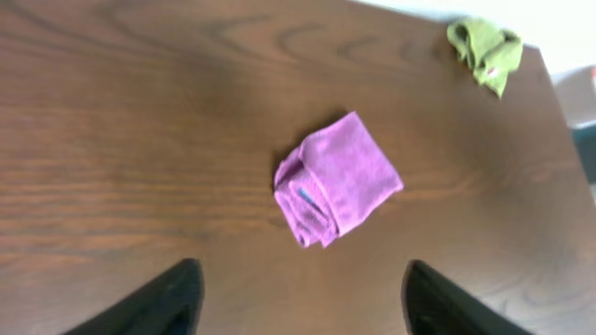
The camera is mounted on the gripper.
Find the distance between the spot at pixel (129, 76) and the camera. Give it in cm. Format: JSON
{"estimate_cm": 31.2}
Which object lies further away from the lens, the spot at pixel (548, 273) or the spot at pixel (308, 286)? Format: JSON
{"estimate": "spot at pixel (548, 273)"}
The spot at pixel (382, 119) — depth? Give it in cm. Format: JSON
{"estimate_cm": 46.5}
